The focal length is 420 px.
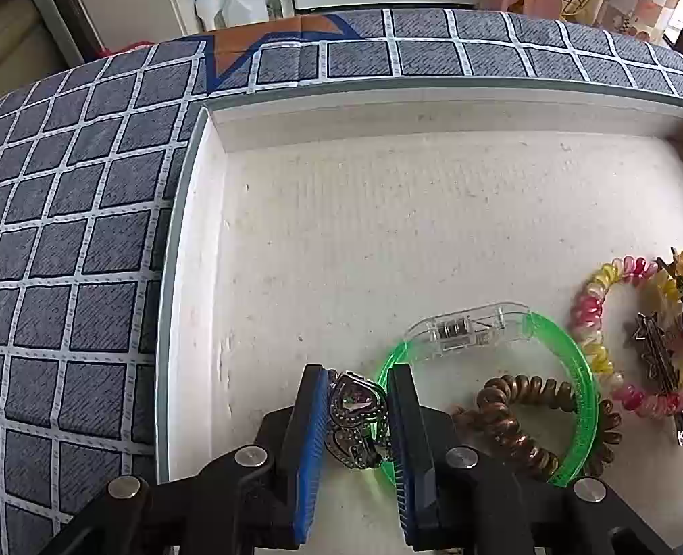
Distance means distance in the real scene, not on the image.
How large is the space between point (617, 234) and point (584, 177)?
3.5cm

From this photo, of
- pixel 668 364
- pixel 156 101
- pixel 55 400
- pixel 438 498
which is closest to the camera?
pixel 438 498

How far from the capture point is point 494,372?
148 millimetres

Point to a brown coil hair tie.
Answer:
[530,420]

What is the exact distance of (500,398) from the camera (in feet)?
0.425

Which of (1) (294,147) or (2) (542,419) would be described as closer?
(2) (542,419)

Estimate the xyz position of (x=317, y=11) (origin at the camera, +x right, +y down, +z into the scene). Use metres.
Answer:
(-0.087, -0.863, 1.157)

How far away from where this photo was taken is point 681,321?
0.130 m

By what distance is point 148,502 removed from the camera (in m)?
0.064

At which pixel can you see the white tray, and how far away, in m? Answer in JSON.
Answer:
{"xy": [422, 187], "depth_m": 0.186}

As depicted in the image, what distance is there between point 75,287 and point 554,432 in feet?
0.747

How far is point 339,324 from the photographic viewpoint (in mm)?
162

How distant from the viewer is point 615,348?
146 millimetres

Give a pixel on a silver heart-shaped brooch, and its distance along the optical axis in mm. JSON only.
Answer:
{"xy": [356, 412], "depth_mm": 126}

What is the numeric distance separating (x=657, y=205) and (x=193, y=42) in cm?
31.6

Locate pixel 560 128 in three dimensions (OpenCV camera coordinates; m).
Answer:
(0.118, -0.081, 0.193)

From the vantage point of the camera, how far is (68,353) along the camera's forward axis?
169mm

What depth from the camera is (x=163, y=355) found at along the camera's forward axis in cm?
13.2

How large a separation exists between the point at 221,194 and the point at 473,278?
122 millimetres

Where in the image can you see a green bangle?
[577, 374]

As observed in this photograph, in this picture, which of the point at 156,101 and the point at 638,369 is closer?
the point at 638,369
